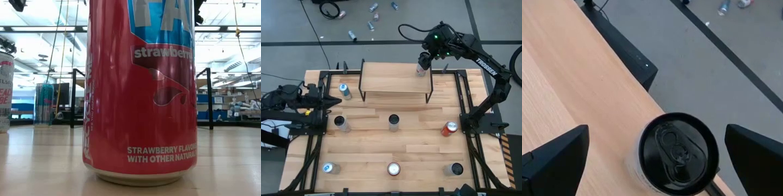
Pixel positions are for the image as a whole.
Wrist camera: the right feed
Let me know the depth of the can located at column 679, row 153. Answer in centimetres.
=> about 14.7 centimetres
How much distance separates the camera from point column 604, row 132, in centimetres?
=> about 29.5 centimetres
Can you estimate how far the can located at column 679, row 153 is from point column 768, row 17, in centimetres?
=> about 204.0 centimetres
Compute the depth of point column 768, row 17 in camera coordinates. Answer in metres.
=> about 1.828 metres
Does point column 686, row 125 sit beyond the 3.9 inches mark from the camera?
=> yes
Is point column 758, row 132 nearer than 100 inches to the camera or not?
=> yes
